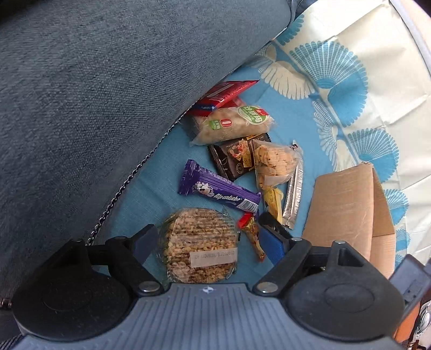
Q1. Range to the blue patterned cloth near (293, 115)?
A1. Looks like 39.6 centimeters.

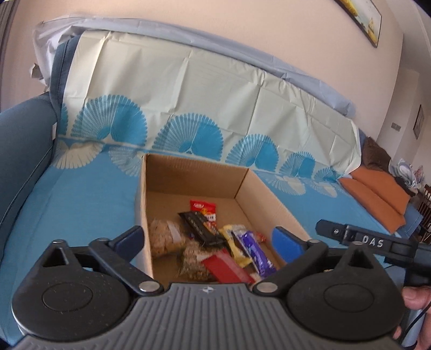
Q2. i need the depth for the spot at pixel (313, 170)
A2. About 103.7 centimeters from the camera.

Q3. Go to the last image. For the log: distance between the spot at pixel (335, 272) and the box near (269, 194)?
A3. I'd say 40.0 centimeters.

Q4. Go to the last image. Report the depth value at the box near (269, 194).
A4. Roughly 45.2 centimeters.

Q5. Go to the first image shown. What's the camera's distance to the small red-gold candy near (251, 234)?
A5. Roughly 25.2 centimeters.

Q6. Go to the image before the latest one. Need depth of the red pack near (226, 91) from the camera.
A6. Roughly 26.5 centimeters from the viewpoint.

